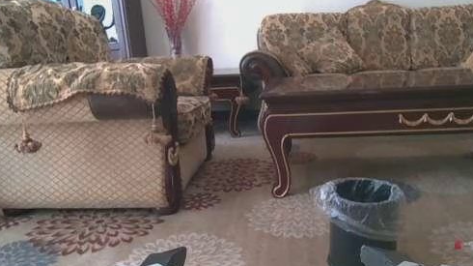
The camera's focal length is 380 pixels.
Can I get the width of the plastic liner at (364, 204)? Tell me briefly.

The span of the plastic liner at (364, 204) from edge to edge is 0.27 meters.

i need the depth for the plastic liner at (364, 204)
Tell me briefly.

From the lens, the plastic liner at (364, 204) is about 1.11 meters away.

